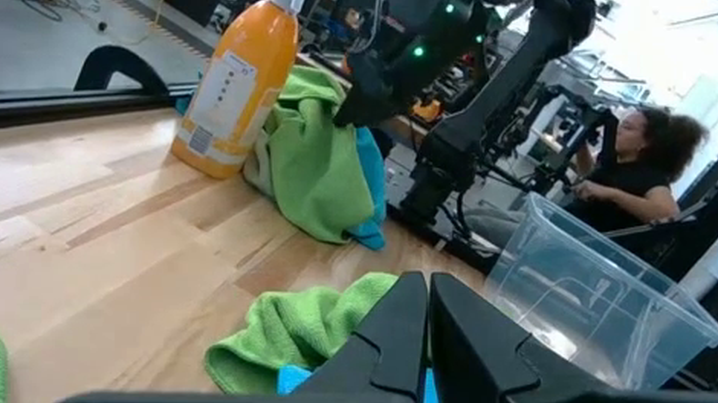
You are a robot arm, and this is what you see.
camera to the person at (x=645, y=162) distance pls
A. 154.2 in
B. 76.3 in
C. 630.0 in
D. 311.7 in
B
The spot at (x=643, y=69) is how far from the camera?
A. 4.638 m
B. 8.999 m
A
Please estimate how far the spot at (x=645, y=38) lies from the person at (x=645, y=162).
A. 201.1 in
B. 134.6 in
B
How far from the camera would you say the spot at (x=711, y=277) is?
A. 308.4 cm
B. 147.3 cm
A
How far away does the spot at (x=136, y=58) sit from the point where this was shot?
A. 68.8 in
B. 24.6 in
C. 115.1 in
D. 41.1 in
B
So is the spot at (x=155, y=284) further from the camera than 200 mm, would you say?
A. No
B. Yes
B
